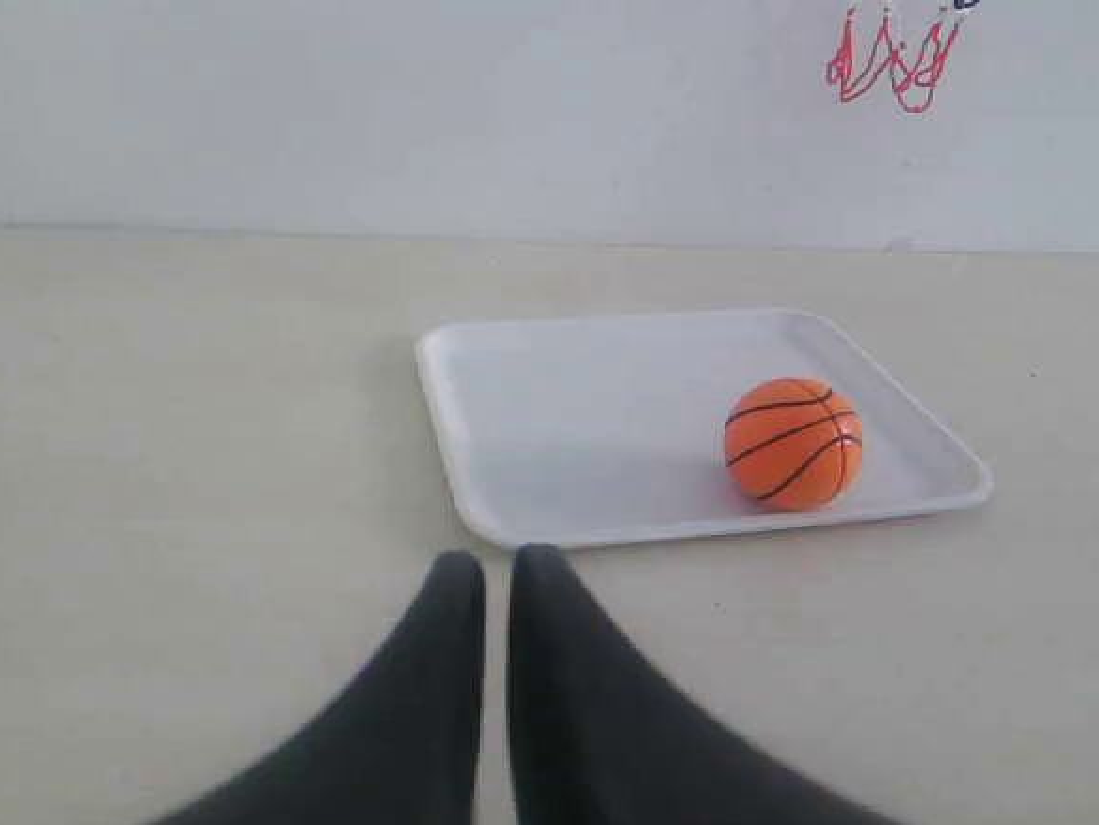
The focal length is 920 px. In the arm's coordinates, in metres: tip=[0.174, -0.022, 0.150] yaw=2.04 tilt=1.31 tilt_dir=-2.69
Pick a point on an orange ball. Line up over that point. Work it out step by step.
Orange ball: at (793, 443)
Spot straight below the gripper: below the picture
Error right in the picture: about 0.140 m
Error up in the picture: about 0.243 m
Picture right, in the arm's axes = (cos(yaw), sin(yaw)) = (cos(2.04), sin(2.04)) = (-0.452, 0.892)
Picture up, in the arm's axes = (-sin(yaw), cos(yaw)) = (-0.892, -0.452)
Move = error right * picture right + error up * picture up = 0.140 * (-0.452, 0.892) + 0.243 * (-0.892, -0.452) = (-0.280, 0.015) m
New position = tip + move = (0.174, -0.022) + (-0.280, 0.015) = (-0.106, -0.007) m
Length of the move = sqrt((-0.280)^2 + 0.015^2) = 0.280 m
Lined up already (within 0.02 m)? 0.280 >= 0.02, so no
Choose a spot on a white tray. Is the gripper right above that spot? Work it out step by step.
White tray: at (595, 417)
Spot straight below the gripper: below the picture
Error right in the picture: about 0.066 m
Error up in the picture: about 0.315 m
Picture right, in the arm's axes = (cos(yaw), sin(yaw)) = (cos(2.04), sin(2.04)) = (-0.452, 0.892)
Picture up, in the arm's axes = (-sin(yaw), cos(yaw)) = (-0.892, -0.452)
Move = error right * picture right + error up * picture up = 0.066 * (-0.452, 0.892) + 0.315 * (-0.892, -0.452) = (-0.311, -0.084) m
New position = tip + move = (0.174, -0.022) + (-0.311, -0.084) = (-0.137, -0.106) m
Length of the move = sqrt((-0.311)^2 + (-0.084)^2) = 0.322 m
Lined up (within 0.02 m)? 0.322 >= 0.02, so no
